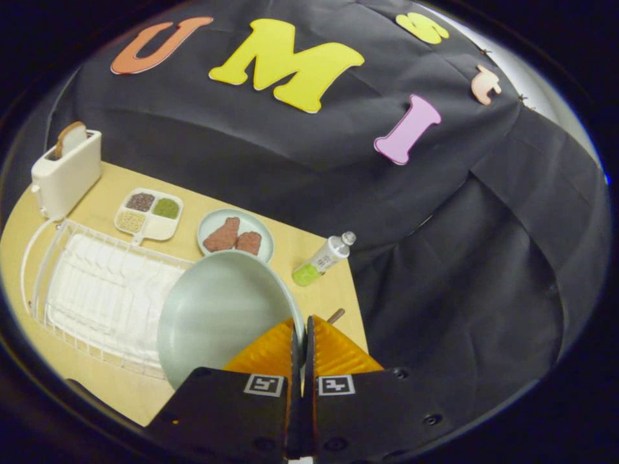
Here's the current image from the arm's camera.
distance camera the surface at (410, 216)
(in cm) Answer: I'd say 85.9 centimeters.
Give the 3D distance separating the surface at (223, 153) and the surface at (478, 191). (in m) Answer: About 0.996 meters, straight-line.
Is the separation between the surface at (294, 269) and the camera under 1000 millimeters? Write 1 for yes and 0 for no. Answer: 1
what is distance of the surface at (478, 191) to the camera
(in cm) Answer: Roughly 65.2 centimeters.
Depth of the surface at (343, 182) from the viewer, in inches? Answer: Looks like 27.5 inches.
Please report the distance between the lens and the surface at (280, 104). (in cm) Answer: The camera is 46.2 centimeters from the surface at (280, 104).
